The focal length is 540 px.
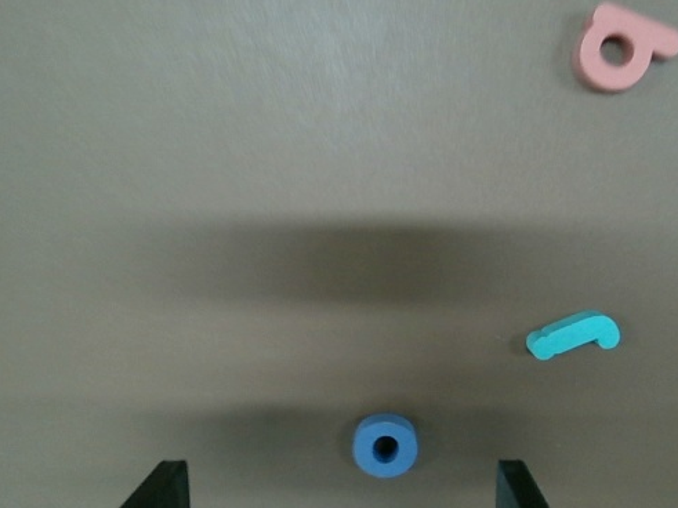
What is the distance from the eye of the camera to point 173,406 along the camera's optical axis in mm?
212

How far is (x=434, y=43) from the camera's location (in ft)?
0.605

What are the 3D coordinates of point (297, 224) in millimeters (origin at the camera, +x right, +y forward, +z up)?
(-15, 198, 11)

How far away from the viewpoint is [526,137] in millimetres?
189

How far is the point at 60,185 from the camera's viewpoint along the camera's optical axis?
0.199 meters

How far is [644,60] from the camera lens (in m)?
0.174

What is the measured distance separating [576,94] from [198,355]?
6.67 inches

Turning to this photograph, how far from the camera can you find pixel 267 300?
203 millimetres

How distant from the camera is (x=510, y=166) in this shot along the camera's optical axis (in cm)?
19.1

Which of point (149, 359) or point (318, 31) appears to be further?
point (149, 359)

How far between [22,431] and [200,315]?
8.7 cm

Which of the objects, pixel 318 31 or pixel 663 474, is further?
pixel 663 474

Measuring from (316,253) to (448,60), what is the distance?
0.271 ft

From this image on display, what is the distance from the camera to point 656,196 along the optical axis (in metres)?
0.190

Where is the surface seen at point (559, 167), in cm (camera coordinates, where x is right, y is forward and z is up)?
(8.0, 19.0, 3.1)

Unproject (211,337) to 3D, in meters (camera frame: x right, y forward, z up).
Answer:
(-0.048, 0.207, -0.032)

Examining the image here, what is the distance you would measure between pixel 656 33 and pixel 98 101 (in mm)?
191

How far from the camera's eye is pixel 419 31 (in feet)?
0.604

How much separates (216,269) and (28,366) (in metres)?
0.083

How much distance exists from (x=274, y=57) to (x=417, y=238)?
81 millimetres
